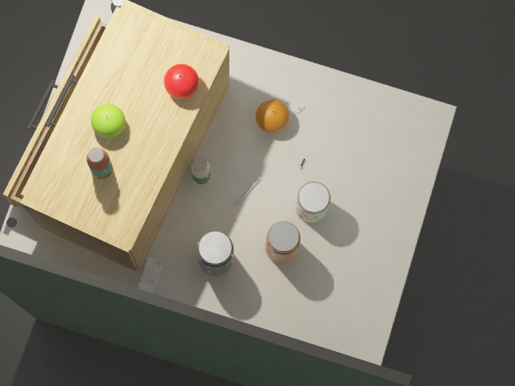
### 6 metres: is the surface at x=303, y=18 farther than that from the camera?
No.

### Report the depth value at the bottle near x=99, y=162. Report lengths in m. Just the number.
2.55

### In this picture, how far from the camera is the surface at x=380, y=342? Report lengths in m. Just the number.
2.86

